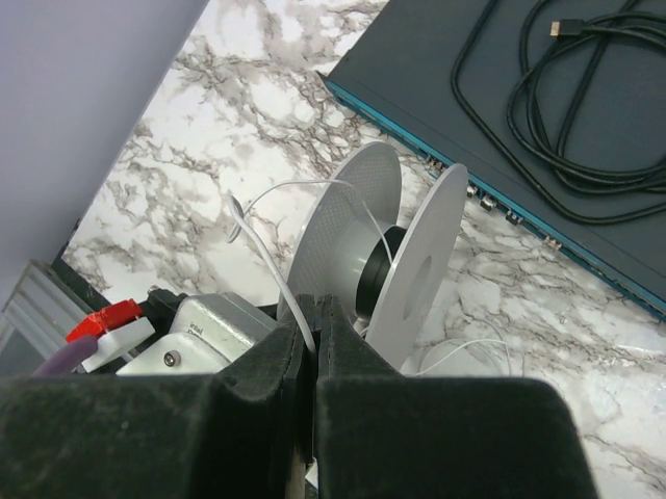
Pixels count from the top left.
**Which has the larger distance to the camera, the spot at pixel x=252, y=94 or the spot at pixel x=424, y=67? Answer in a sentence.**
The farther one is the spot at pixel x=252, y=94.

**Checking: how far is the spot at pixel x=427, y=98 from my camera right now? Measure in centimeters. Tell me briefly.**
41.2 centimetres from the camera.

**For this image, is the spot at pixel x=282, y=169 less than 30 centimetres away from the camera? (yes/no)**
no

